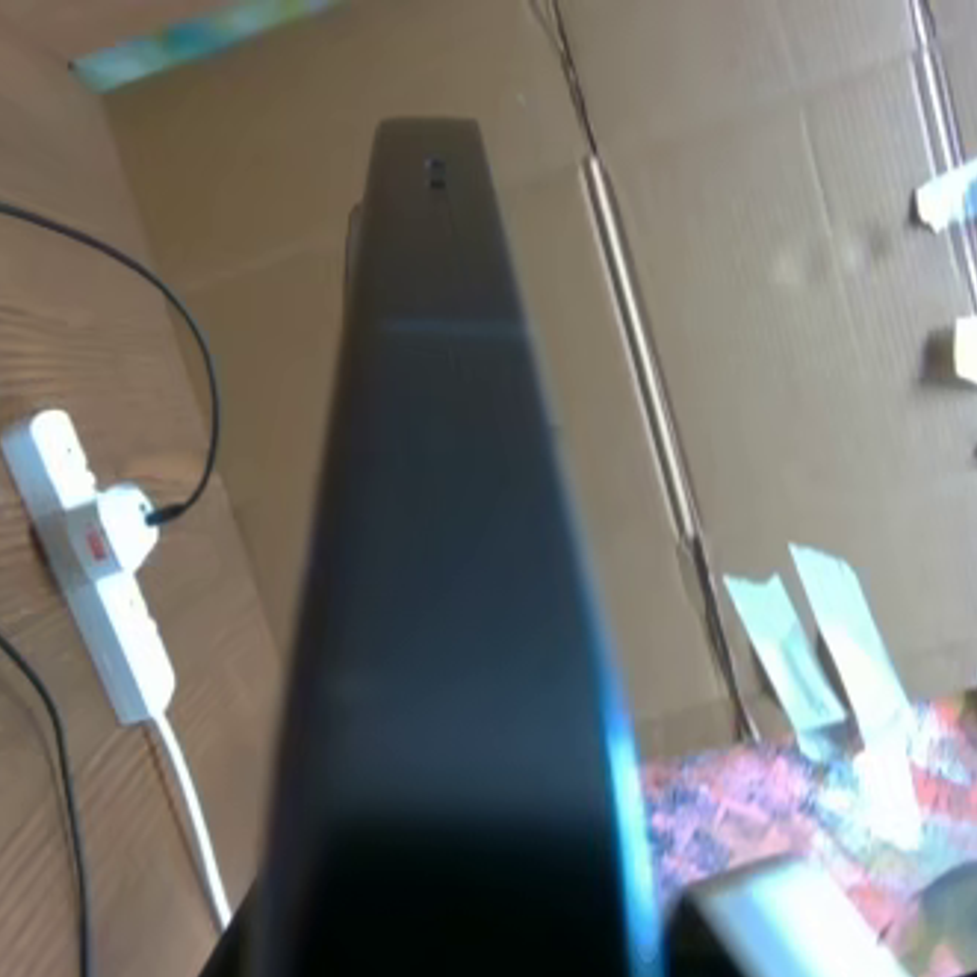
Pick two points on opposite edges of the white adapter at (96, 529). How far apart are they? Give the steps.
Physical span ≈ 20.3 cm
Edges: (47, 410), (168, 699)
Apparent span = sqrt((168 - 47)^2 + (699 - 410)^2) = 313 px
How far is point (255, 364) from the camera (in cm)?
97.0
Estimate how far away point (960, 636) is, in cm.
90.8
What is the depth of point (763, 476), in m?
0.911
